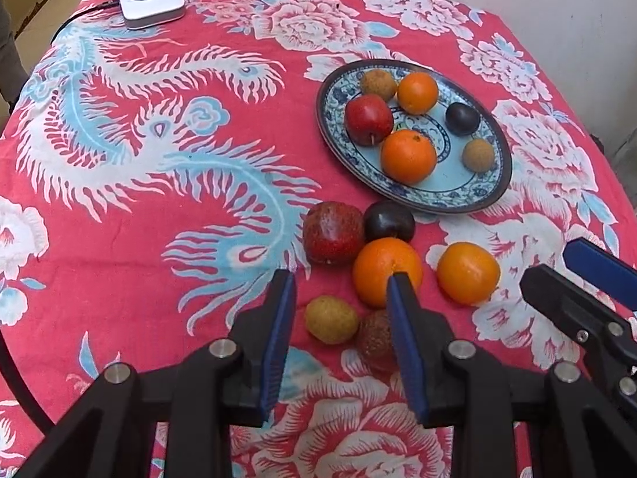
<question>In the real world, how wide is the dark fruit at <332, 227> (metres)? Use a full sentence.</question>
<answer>The dark fruit at <332, 227> measures 0.03 metres across.</answer>
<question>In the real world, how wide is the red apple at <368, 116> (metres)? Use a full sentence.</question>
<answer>The red apple at <368, 116> measures 0.03 metres across.</answer>
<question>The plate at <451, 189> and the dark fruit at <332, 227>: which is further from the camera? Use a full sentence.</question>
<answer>Seen from the camera, of the plate at <451, 189> and the dark fruit at <332, 227> the further one is the plate.</answer>
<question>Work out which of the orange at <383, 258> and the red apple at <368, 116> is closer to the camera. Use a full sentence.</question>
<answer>In this photo, of the orange at <383, 258> and the red apple at <368, 116>, the one closer to the camera is the orange.</answer>
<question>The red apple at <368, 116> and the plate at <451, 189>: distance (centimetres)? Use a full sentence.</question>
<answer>The actual distance between the red apple at <368, 116> and the plate at <451, 189> is close to 7 centimetres.</answer>
